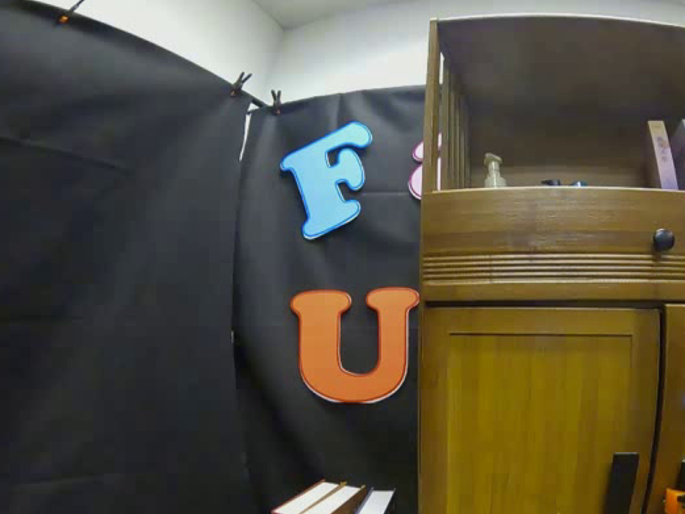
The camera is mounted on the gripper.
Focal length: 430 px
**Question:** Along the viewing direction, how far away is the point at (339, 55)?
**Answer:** 1267mm

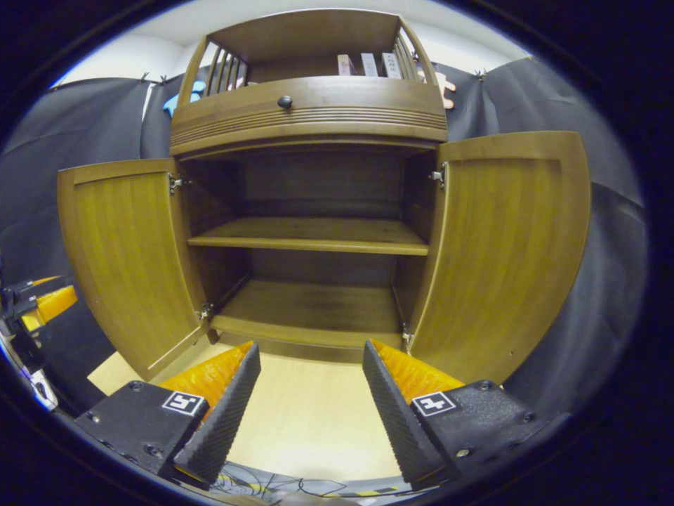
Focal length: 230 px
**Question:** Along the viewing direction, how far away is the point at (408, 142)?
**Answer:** 332mm

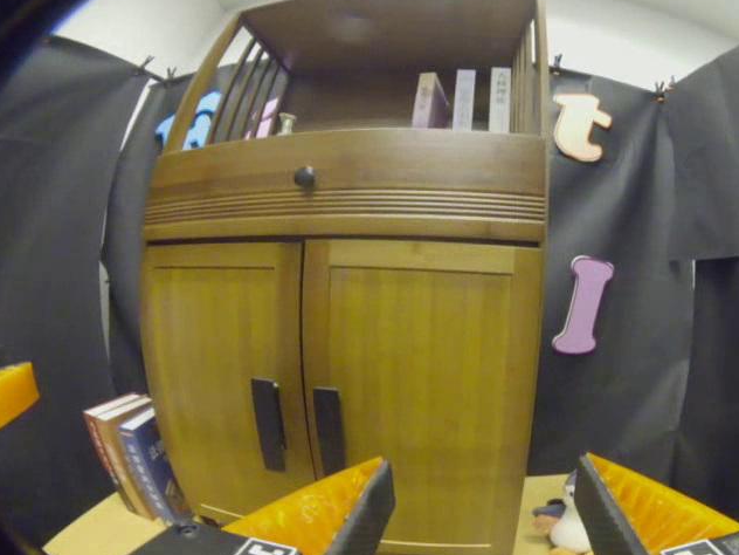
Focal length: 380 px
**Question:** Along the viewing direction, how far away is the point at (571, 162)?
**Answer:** 896mm

